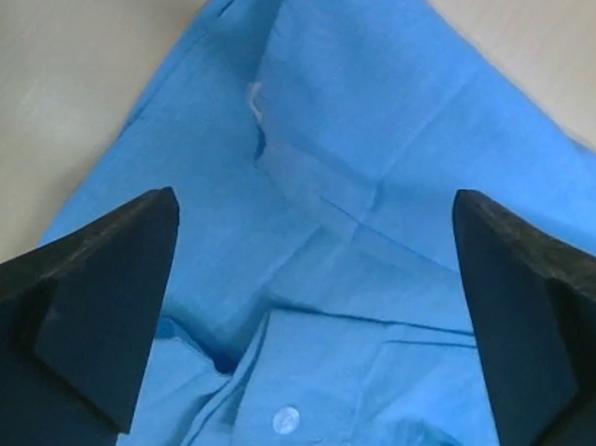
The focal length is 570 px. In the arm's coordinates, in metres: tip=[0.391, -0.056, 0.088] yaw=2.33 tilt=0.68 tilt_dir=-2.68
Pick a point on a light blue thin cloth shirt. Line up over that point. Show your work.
Light blue thin cloth shirt: pixel (318, 120)
Going straight down, the gripper lands at: (284, 149)
Error right in the image ≈ 0.012 m
Error up in the image ≈ 0.010 m
Image right, in the arm's axes = (cos(yaw), sin(yaw)) = (cos(2.33), sin(2.33)) = (-0.688, 0.725)
Image up, in the arm's axes = (-sin(yaw), cos(yaw)) = (-0.725, -0.688)
Move = error right × image right + error up × image up = 0.012 × (-0.688, 0.725) + 0.010 × (-0.725, -0.688) = (-0.016, 0.002) m
Goal = tip + move = (0.391, -0.056) + (-0.016, 0.002) = (0.375, -0.054) m
Length of the move = √((-0.016)² + 0.002²) = 0.016 m
Lined up before the move (within 0.02 m)? 0.016 < 0.02, so yes
